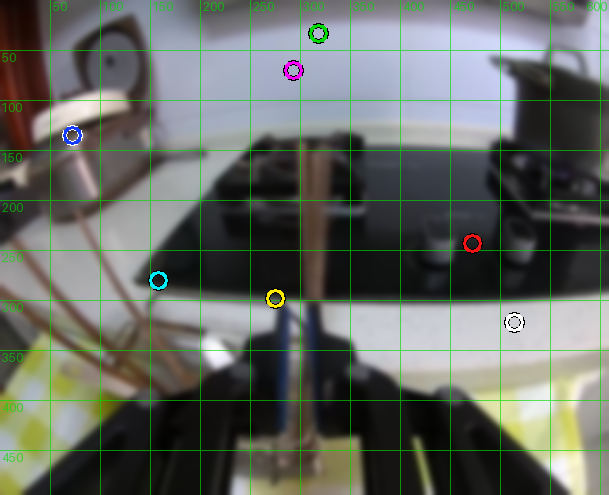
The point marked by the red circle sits 314 millimeters from the camera.
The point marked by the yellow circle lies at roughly 285 millimeters from the camera.
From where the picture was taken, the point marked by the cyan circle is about 320 millimeters away.
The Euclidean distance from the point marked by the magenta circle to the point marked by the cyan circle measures 560 millimeters.
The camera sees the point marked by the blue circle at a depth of 426 millimeters.
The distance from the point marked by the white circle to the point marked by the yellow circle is 233 millimeters.
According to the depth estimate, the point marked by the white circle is 223 millimeters from the camera.
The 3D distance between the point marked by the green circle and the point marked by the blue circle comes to 572 millimeters.
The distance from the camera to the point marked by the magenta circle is 614 millimeters.
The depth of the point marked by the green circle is 550 millimeters.
